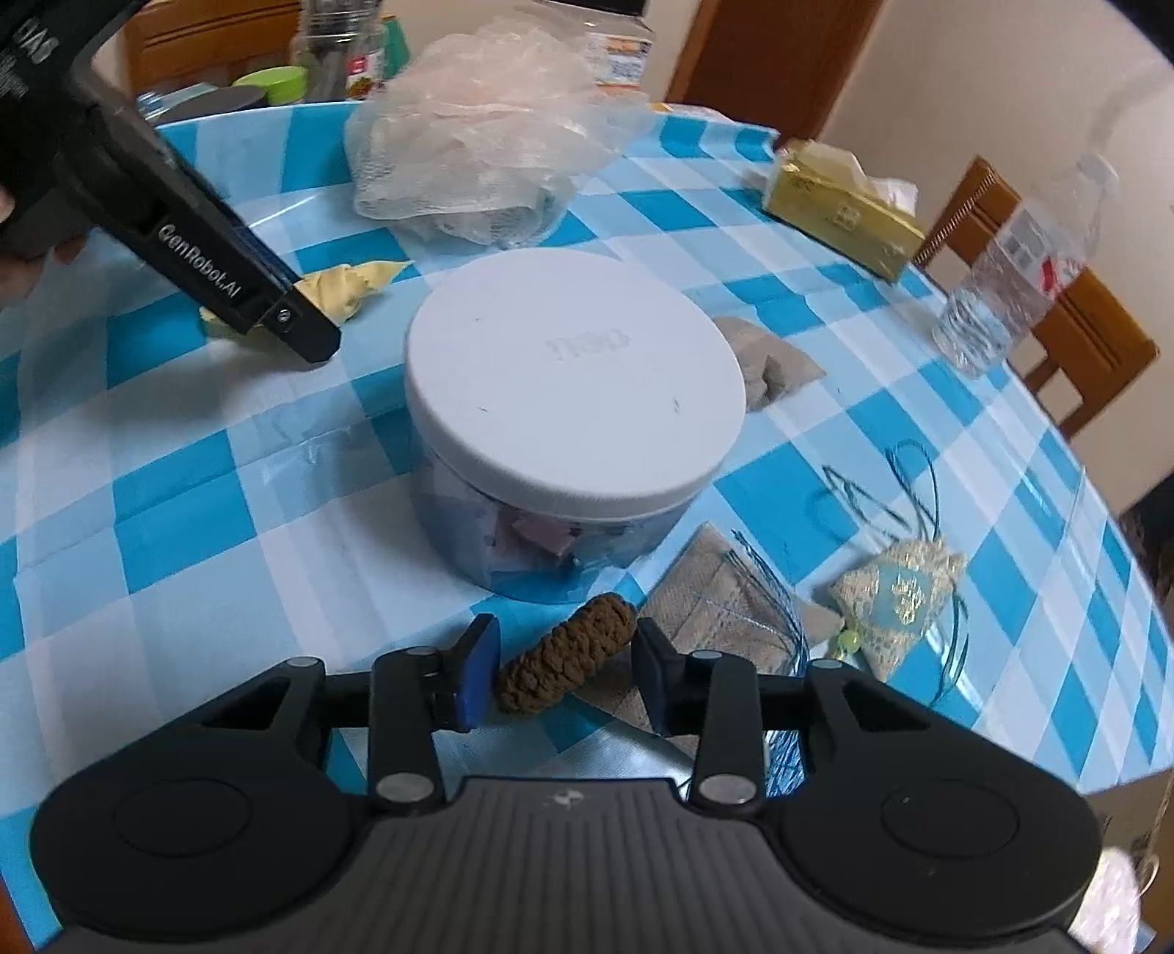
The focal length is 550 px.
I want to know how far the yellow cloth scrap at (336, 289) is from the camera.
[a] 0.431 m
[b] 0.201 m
b
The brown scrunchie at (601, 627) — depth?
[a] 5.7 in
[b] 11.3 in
a
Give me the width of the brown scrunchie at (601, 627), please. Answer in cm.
1.6 cm
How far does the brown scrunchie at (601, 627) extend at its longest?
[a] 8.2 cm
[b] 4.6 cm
b
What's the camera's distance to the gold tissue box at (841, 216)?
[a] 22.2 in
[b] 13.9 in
b
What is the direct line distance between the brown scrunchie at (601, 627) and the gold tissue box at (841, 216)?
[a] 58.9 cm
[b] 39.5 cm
b
